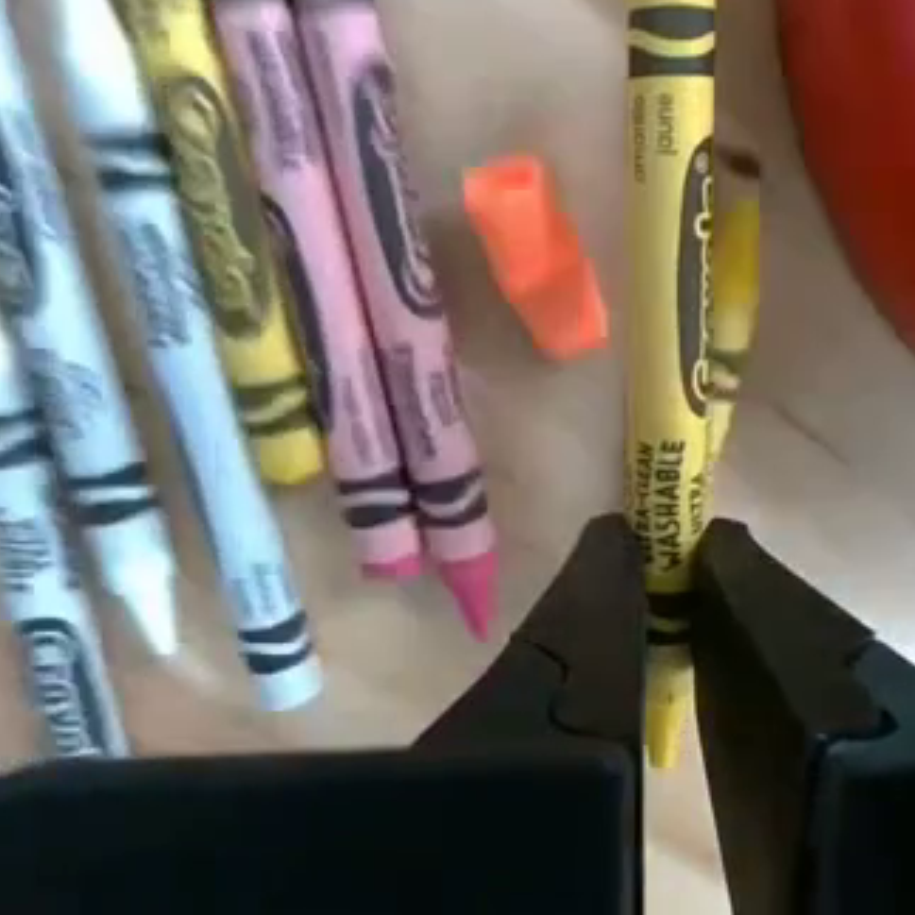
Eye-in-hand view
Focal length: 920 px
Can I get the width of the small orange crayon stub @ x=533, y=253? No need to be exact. 1 centimeter.
